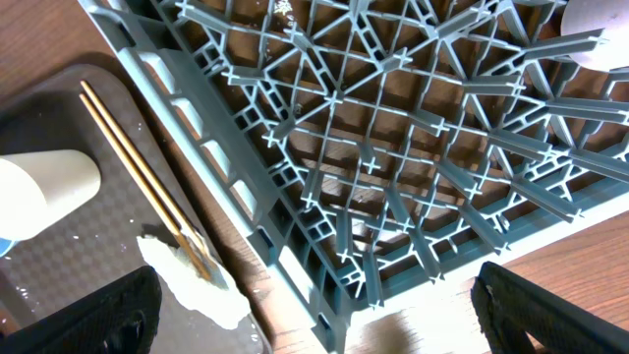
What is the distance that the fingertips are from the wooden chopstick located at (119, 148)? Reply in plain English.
Around 32.2 cm to the wooden chopstick located at (119, 148).
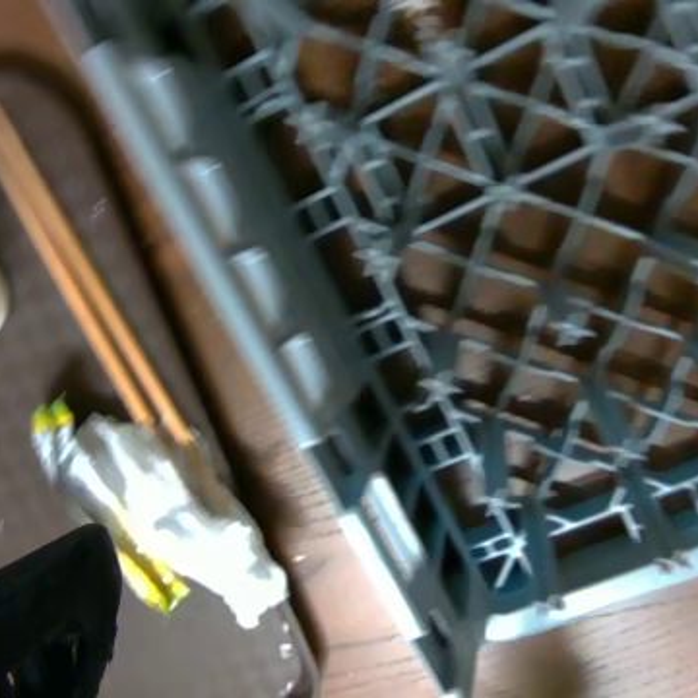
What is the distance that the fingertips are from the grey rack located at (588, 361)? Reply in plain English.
Around 24.6 cm to the grey rack.
